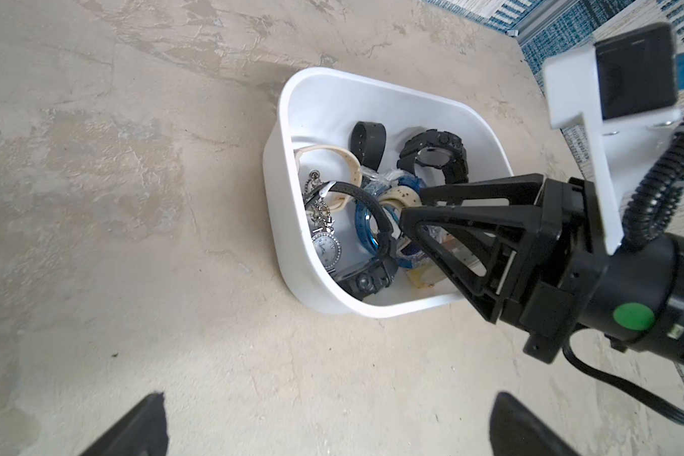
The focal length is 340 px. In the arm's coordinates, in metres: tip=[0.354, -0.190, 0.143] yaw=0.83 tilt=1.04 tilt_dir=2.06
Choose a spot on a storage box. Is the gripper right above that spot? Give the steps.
Storage box: pixel (328, 99)
Spot straight below the gripper: (219, 405)
Error right in the picture ≈ 0.041 m
Error up in the picture ≈ 0.194 m
Picture right, in the arm's axes = (cos(yaw), sin(yaw)) = (cos(0.83), sin(0.83)) = (0.675, 0.738)
Picture up, in the arm's axes = (-sin(yaw), cos(yaw)) = (-0.738, 0.675)
Move = error right × picture right + error up × picture up = 0.041 × (0.675, 0.738) + 0.194 × (-0.738, 0.675) = (-0.115, 0.161) m
Goal = tip + move = (0.354, -0.190) + (-0.115, 0.161) = (0.239, -0.029) m
Length of the move = √((-0.115)² + 0.161²) = 0.198 m
Lined up (within 0.02 m)? 0.198 ≥ 0.02, so no
